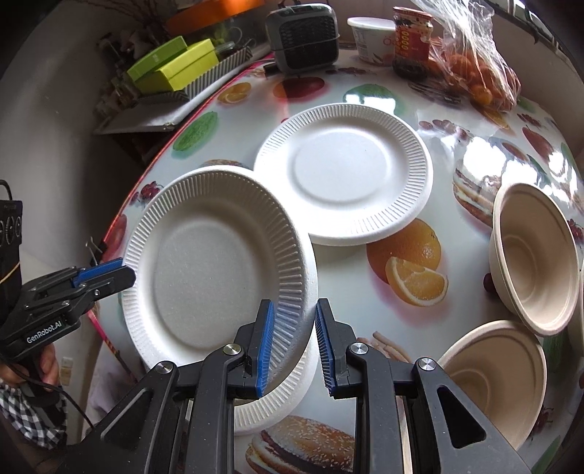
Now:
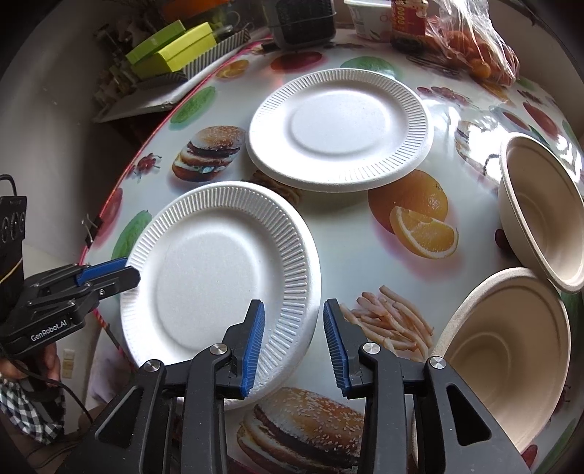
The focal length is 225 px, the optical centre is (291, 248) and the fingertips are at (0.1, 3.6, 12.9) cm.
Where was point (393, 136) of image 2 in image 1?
[393, 182]
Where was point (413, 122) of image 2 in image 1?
[413, 167]
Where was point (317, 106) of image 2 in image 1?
[320, 146]
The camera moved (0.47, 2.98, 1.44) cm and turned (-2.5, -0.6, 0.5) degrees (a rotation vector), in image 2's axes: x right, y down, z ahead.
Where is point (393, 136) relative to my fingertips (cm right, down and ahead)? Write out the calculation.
In image 1: (393, 182)
Lens distortion: too large to triangulate
Estimated depth ≈ 16.3 cm
Right of the camera ≈ 8.8 cm
Down from the camera ≈ -9.7 cm
From the fingertips = (right, down, depth) - fingertips = (8.8, -9.7, 16.3) - (0.1, 3.6, 12.9) = (8.7, -13.3, 3.4) cm
If I closed now, would that point be between the fingertips? no
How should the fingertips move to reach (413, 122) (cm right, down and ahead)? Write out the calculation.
In image 1: (413, 167)
Lens distortion: too large to triangulate
Estimated depth ≈ 15.6 cm
Right of the camera ≈ 10.9 cm
Down from the camera ≈ -11.2 cm
From the fingertips = (right, down, depth) - fingertips = (10.9, -11.2, 15.6) - (0.1, 3.6, 12.9) = (10.8, -14.8, 2.7) cm
If I closed now, would that point be between the fingertips? no
